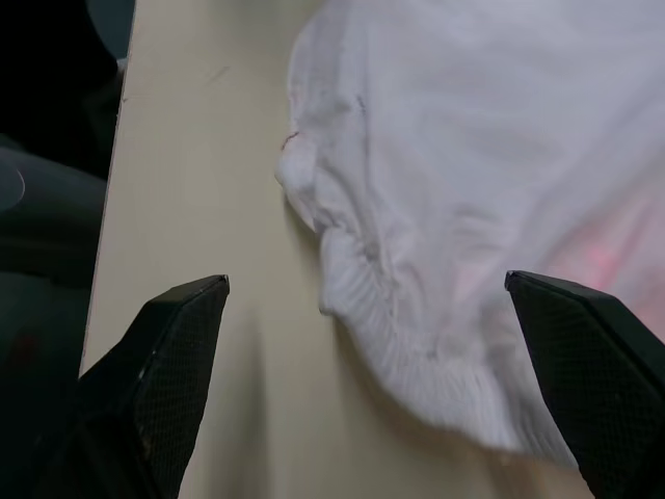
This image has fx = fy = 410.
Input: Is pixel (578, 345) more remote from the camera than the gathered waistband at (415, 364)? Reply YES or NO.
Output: NO
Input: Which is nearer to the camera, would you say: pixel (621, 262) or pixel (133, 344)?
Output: pixel (133, 344)
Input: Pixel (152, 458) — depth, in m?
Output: 0.060
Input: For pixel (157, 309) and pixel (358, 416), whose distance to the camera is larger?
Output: pixel (358, 416)
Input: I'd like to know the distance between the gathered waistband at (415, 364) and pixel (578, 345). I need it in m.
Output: 0.036
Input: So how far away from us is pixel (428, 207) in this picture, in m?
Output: 0.125
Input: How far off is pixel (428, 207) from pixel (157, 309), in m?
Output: 0.084
